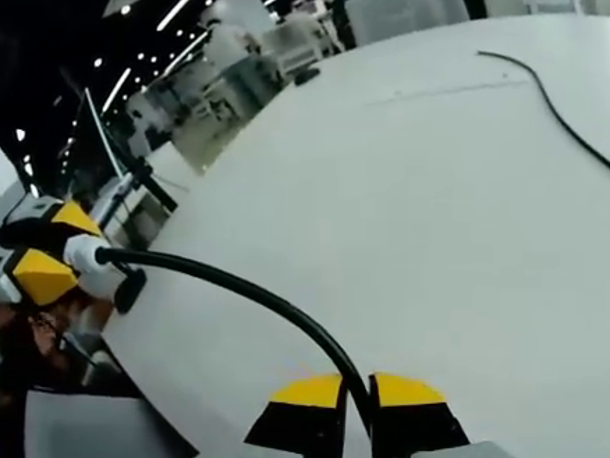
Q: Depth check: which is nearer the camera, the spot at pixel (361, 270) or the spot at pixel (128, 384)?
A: The spot at pixel (361, 270), it seems.
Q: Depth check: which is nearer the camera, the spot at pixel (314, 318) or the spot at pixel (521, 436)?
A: The spot at pixel (521, 436), it seems.
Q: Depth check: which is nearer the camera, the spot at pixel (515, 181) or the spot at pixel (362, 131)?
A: The spot at pixel (515, 181), it seems.
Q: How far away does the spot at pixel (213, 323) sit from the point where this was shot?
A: I'd estimate 321 mm.
